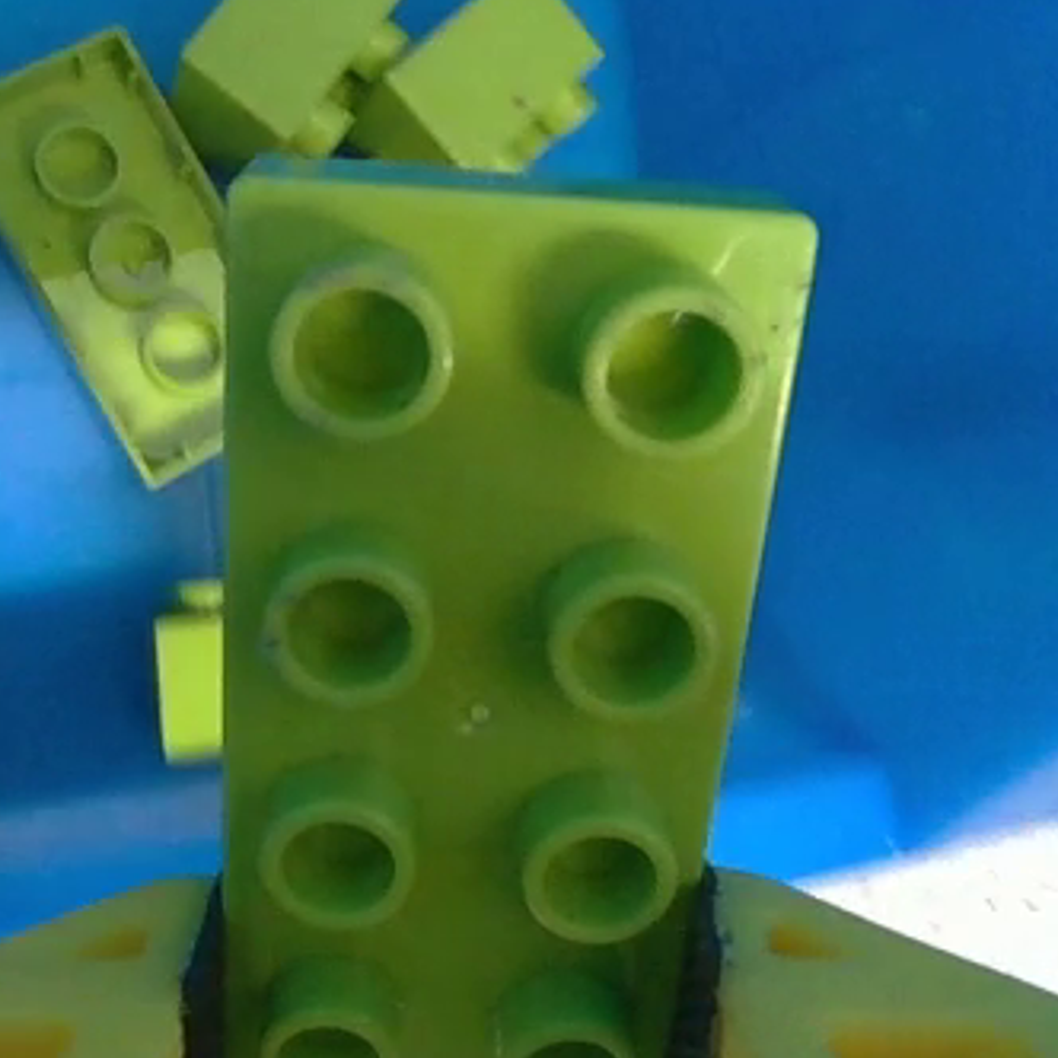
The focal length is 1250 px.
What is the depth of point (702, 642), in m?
0.073
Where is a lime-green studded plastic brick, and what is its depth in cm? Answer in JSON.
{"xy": [508, 393], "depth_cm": 7.0}
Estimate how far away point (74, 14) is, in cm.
20.1
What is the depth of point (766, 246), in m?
0.069
